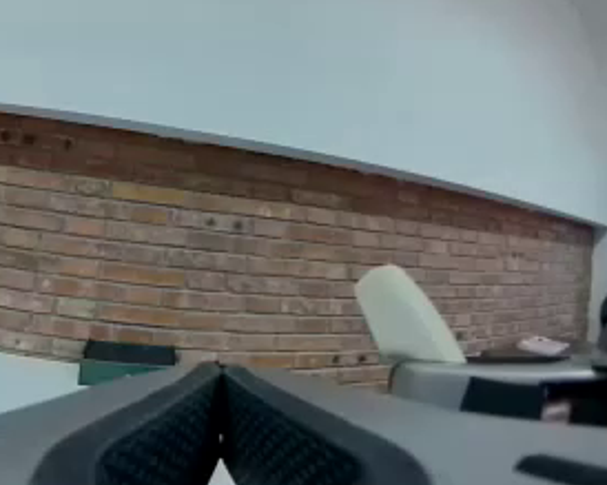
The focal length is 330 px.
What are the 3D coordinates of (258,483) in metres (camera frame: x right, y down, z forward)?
(-0.010, 0.073, 0.092)

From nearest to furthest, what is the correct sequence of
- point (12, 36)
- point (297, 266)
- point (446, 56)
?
point (12, 36) → point (297, 266) → point (446, 56)

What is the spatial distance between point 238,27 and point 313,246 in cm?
72.6

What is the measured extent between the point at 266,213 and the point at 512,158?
113.8cm

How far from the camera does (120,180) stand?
84.3 centimetres

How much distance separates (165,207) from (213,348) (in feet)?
1.485

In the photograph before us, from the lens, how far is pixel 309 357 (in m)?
1.116

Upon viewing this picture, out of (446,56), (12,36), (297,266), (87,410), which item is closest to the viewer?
(87,410)

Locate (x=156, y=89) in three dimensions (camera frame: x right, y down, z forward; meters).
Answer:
(-0.370, -0.396, 0.745)

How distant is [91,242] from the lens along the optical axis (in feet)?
2.659

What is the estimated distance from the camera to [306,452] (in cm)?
7.5

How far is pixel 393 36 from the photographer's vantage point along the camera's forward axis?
110.0 cm

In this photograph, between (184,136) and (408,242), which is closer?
(184,136)

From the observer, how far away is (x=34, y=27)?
0.583m

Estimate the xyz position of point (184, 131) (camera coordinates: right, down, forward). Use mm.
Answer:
(-308, -294, 812)

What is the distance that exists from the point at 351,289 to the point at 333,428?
3.706 feet

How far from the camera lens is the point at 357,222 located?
1198 millimetres

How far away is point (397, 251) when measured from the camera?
128.0cm

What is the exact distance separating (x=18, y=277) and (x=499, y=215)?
1939 millimetres

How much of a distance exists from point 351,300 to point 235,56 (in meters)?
0.872

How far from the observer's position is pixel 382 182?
4.095 feet

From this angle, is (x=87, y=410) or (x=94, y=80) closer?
(x=87, y=410)

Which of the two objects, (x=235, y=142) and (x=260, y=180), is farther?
(x=260, y=180)
